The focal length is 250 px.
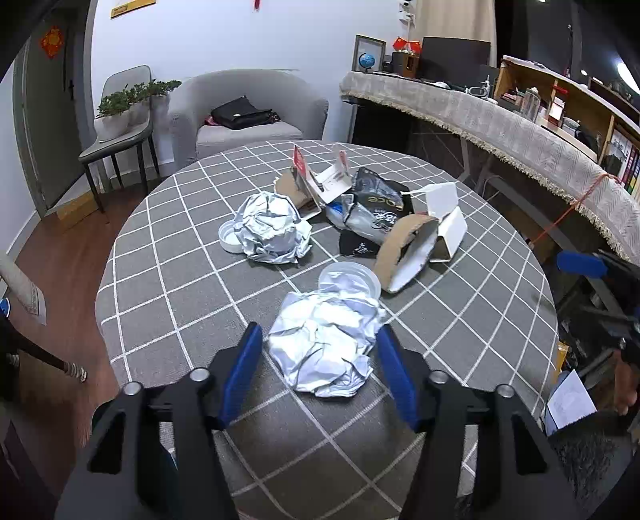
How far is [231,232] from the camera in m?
0.19

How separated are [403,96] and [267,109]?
70.8cm

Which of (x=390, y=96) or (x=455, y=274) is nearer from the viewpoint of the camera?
(x=455, y=274)

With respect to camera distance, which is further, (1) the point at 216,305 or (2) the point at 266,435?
(1) the point at 216,305

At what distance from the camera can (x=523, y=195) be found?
762 mm

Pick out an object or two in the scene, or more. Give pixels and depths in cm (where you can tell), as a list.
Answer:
- grey armchair (283, 97): 108.8 cm
- clear lid (352, 277)
- crumpled foil ball (326, 343): 10.0 cm
- white box (442, 212): 18.6 cm
- round grey checked table (180, 288): 15.1 cm
- long draped counter (499, 124): 56.9 cm

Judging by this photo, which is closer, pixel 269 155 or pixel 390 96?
pixel 269 155

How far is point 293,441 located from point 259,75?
1.62 meters

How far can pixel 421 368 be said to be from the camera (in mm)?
81

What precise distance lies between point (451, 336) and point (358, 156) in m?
0.32

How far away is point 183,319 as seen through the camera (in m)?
0.14

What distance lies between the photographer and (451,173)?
128.3 cm

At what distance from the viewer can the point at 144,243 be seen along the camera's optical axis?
0.585 feet

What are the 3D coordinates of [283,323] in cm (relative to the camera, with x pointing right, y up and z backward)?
(-1.5, -2.6, -10.8)

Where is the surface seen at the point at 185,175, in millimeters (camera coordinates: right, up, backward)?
(-173, 118, -273)

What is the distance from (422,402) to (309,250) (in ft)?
0.48

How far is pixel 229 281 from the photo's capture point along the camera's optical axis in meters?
0.16

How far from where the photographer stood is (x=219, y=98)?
1.10 metres
